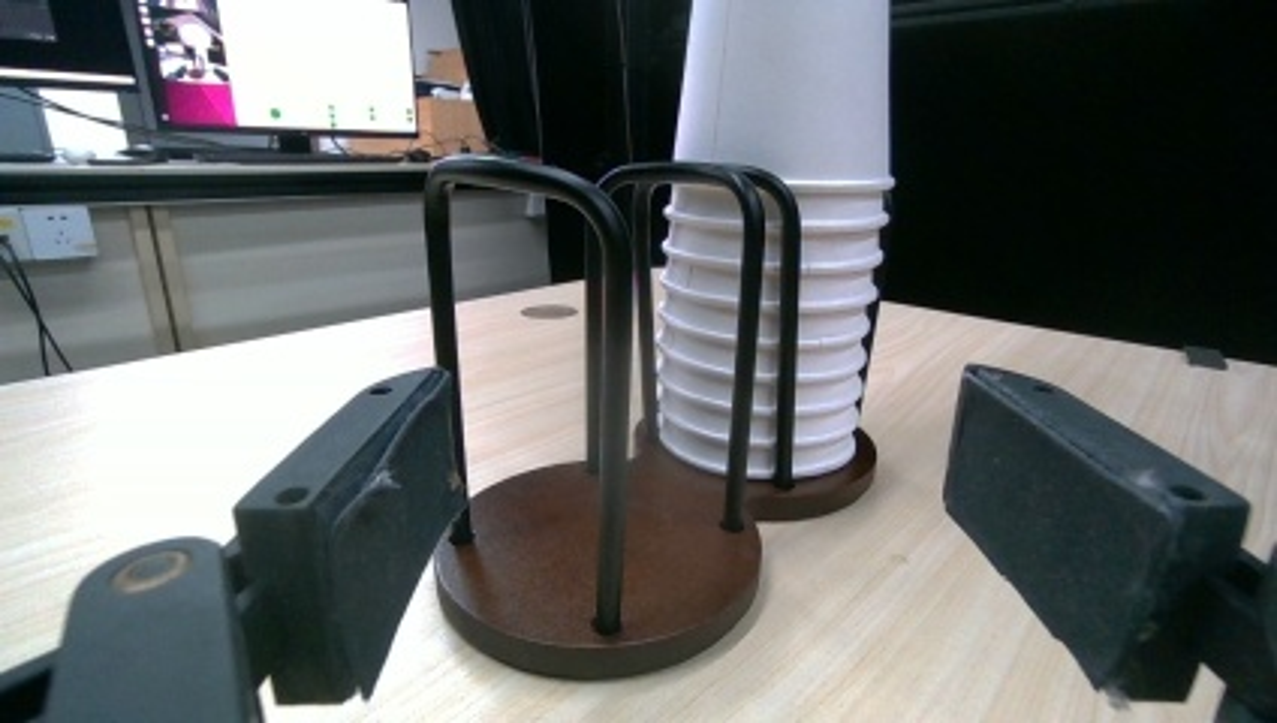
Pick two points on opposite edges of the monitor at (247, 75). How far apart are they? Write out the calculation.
Real span ≈ 49.0 cm
Opposite edges: (146, 75), (414, 75)
Span in the image = 414 − 146 = 268 px
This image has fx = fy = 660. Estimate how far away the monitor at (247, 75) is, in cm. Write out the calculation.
Depth = focal length × real span ÷ span in the image = 660 × 49.0 ÷ 268 = 120.7 cm
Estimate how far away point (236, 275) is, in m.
1.346
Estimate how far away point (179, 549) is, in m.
0.056
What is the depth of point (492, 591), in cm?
19.1
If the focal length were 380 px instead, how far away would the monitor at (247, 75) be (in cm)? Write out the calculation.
Depth = focal length × real span ÷ span in the image = 380 × 49.0 ÷ 268 = 69.5 cm
